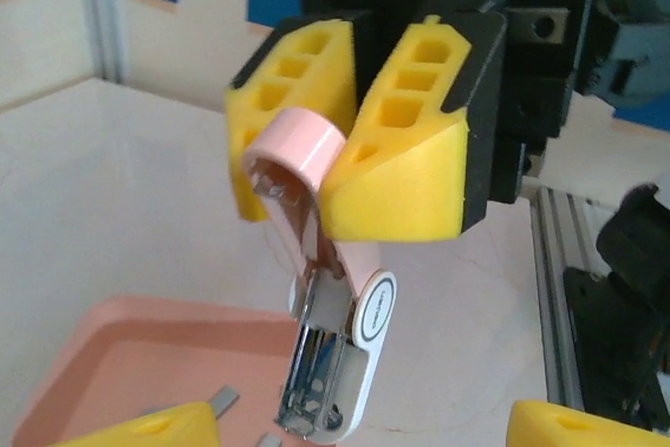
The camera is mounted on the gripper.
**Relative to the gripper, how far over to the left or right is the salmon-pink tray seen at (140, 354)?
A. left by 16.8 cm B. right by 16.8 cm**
A

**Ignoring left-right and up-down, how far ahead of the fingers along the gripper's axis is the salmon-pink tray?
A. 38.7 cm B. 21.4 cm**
B

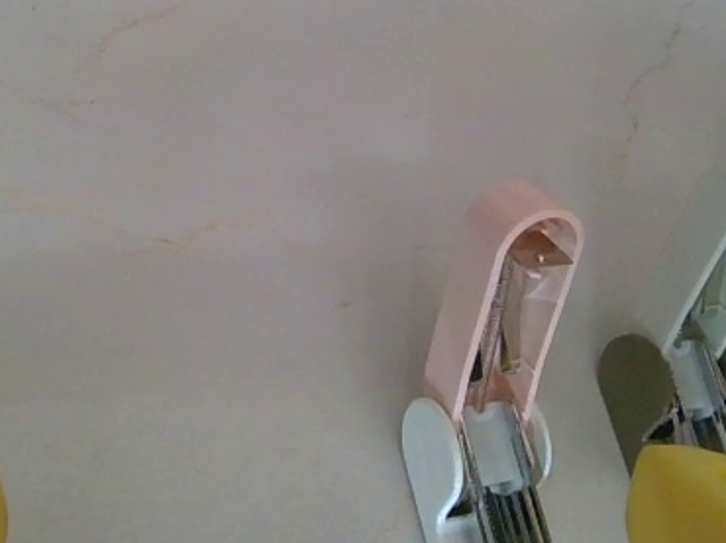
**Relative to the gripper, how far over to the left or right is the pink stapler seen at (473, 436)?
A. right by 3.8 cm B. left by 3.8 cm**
A

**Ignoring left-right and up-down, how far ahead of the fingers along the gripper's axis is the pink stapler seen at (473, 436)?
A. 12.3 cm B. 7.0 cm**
B

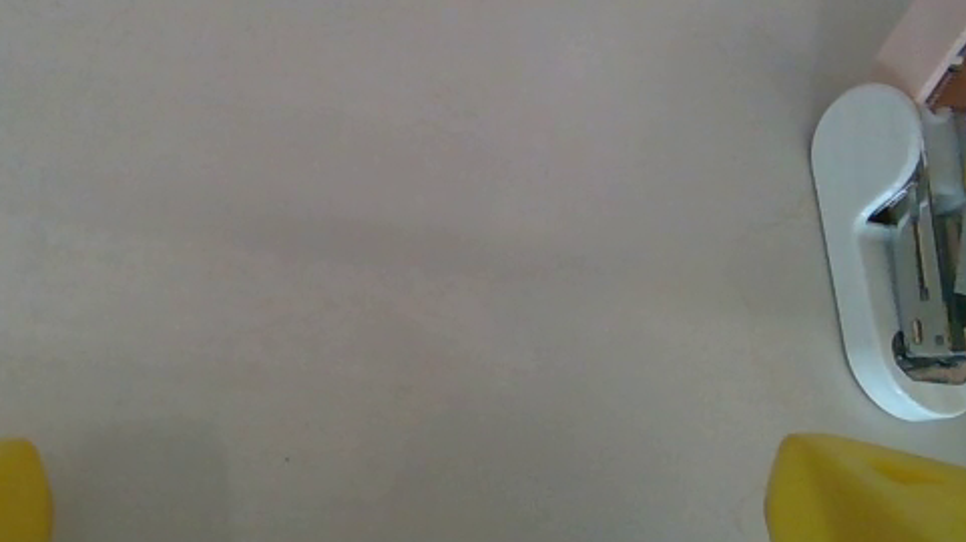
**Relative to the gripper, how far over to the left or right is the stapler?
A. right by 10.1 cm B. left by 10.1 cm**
A

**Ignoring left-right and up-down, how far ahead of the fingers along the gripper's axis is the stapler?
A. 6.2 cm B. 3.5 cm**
A

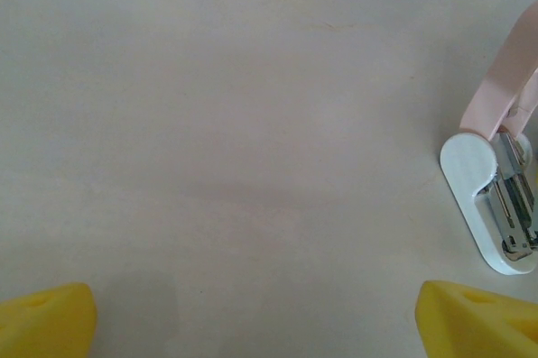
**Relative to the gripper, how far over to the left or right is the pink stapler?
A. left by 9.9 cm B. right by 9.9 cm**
B

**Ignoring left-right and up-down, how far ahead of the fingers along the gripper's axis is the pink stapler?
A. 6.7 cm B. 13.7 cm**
A

